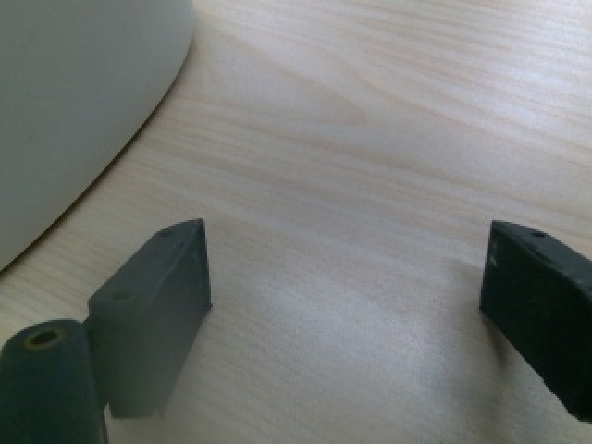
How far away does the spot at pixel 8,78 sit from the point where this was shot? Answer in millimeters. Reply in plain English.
From the viewpoint of this photo, the spot at pixel 8,78 is 99 mm away.
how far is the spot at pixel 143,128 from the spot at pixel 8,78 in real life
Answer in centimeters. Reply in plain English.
The spot at pixel 8,78 and the spot at pixel 143,128 sit about 4.5 cm from each other.
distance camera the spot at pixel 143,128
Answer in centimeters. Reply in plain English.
The range from the camera to the spot at pixel 143,128 is 14.1 cm.
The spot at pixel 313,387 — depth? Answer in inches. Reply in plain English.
In camera coordinates, the spot at pixel 313,387 has a depth of 3.9 in.
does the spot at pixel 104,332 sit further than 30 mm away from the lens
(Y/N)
Y.
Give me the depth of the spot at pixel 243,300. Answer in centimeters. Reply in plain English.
In this image, the depth of the spot at pixel 243,300 is roughly 11.1 cm.
